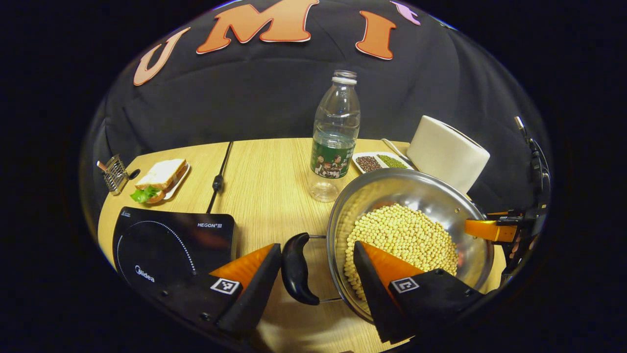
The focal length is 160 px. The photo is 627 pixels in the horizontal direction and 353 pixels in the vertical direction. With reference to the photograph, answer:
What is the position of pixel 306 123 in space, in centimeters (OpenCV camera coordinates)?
(-2.3, -20.3, 49.6)

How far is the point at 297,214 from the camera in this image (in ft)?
0.801

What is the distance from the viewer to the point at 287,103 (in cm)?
43.4

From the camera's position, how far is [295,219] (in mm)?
235

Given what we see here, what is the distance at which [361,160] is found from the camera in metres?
0.358

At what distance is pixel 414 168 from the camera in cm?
38.0

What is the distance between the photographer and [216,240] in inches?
5.46

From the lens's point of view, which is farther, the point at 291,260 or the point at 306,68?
the point at 306,68

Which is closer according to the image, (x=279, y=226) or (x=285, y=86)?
(x=279, y=226)

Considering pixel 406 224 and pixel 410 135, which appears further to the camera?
pixel 410 135

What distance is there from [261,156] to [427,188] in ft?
1.211

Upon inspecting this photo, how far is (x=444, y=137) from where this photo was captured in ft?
0.865

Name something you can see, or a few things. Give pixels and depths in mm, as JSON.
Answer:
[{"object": "pot", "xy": [411, 230], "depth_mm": 207}]

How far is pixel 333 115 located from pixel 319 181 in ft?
0.381

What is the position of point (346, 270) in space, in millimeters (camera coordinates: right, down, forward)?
(39, 128, 154)

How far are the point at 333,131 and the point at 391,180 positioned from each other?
0.125 m

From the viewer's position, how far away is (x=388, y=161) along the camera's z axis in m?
0.367

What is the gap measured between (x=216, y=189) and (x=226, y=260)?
0.519 ft
